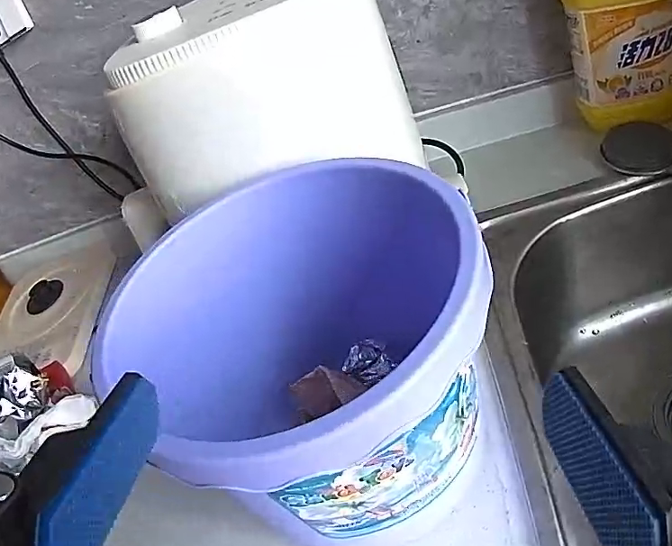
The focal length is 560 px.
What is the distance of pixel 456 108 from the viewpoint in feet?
1.861

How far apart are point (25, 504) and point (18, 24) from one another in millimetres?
581

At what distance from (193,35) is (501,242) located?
304 mm

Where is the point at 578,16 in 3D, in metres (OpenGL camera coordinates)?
(0.228, 0.236, -0.442)

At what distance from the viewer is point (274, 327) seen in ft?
1.215

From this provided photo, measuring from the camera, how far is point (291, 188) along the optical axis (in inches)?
12.87

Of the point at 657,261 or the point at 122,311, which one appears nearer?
the point at 122,311

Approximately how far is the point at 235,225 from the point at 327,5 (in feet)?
0.472

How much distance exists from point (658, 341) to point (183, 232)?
46.8 cm

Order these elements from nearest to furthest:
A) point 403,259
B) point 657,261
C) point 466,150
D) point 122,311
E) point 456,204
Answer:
point 456,204 < point 122,311 < point 403,259 < point 657,261 < point 466,150

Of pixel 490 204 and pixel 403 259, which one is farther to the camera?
pixel 490 204

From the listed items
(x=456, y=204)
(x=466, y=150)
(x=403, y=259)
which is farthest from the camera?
(x=466, y=150)

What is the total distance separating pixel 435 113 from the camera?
0.572 m

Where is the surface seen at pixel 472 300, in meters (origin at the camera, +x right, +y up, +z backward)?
(0.051, -0.011, -0.205)

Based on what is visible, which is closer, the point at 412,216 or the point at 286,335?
the point at 412,216

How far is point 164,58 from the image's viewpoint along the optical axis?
0.303 meters

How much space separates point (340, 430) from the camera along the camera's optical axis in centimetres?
18.1

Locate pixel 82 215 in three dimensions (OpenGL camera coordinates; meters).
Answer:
(-0.324, 0.068, -0.651)

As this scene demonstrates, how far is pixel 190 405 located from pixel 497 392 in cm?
20.0

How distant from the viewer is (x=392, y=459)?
0.224m

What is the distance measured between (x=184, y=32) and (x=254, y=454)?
0.892ft

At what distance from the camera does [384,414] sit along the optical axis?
18.5 centimetres

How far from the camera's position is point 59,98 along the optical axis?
0.548 meters
